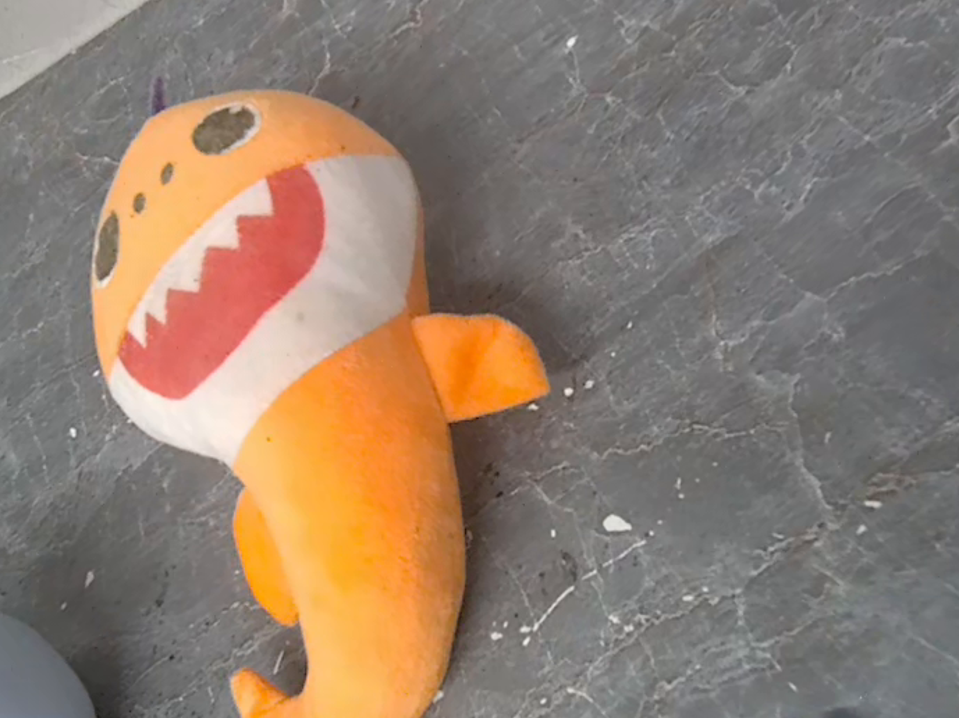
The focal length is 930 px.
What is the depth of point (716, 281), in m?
0.297
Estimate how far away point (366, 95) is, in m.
0.396
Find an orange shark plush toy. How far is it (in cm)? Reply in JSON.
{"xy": [279, 349], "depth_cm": 26.6}
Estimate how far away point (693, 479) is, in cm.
28.1
